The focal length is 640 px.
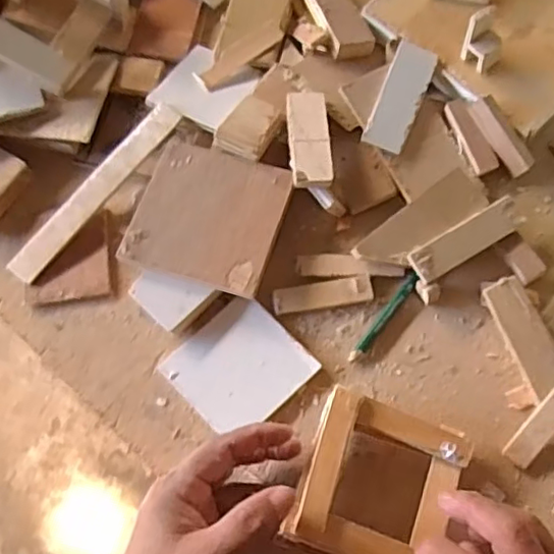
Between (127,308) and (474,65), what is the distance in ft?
1.04

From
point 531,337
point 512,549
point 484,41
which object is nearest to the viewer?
point 512,549

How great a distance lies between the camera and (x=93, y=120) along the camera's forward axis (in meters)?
0.50

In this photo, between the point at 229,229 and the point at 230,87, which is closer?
the point at 229,229

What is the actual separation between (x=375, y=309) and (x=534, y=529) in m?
0.18

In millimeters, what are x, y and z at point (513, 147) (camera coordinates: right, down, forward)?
(174, -95, 459)

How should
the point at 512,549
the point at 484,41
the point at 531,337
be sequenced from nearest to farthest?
the point at 512,549, the point at 531,337, the point at 484,41

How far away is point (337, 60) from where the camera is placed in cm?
50.5

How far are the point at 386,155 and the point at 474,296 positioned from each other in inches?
4.84

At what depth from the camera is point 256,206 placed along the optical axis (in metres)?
0.46

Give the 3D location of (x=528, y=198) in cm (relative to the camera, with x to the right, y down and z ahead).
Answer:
(19.0, -6.0, 47.0)

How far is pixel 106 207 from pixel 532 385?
1.085 feet

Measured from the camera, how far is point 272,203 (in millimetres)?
457

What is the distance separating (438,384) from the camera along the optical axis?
1.410 ft

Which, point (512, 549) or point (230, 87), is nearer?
point (512, 549)

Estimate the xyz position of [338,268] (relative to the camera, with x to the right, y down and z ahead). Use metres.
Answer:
(0.045, -0.006, 0.457)

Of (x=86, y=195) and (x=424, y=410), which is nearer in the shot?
(x=424, y=410)

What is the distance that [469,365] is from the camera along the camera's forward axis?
43.2 cm

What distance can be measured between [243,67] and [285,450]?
0.982ft

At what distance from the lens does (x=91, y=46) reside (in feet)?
1.71

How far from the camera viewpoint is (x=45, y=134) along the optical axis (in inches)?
19.51

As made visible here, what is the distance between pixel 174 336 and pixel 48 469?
3.041 feet

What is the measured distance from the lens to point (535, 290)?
0.45 meters
